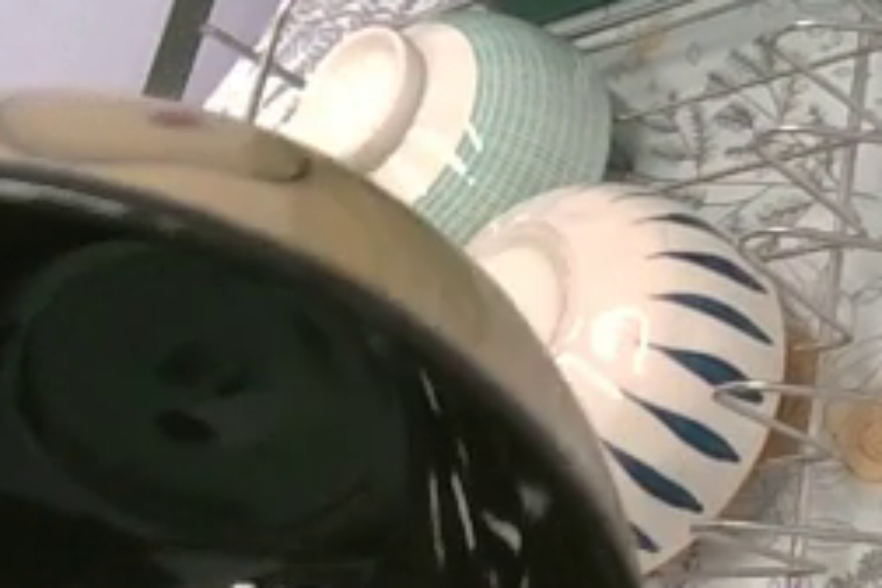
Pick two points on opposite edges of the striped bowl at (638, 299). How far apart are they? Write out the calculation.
Real span ≈ 8.5 cm
Opposite edges: (578, 191), (737, 483)
Span in the image = √((737 − 578)² + (483 − 191)²) = 332 px
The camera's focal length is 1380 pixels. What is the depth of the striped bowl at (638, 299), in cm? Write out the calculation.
Distance from the camera = focal length × real span / span in the image = 1380 × 8.5 / 332 = 35.3 cm
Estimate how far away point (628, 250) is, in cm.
33.7
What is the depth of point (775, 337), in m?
0.349
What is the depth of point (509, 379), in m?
0.112
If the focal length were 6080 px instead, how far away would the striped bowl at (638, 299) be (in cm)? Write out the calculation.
Distance from the camera = focal length × real span / span in the image = 6080 × 8.5 / 332 = 155.7 cm
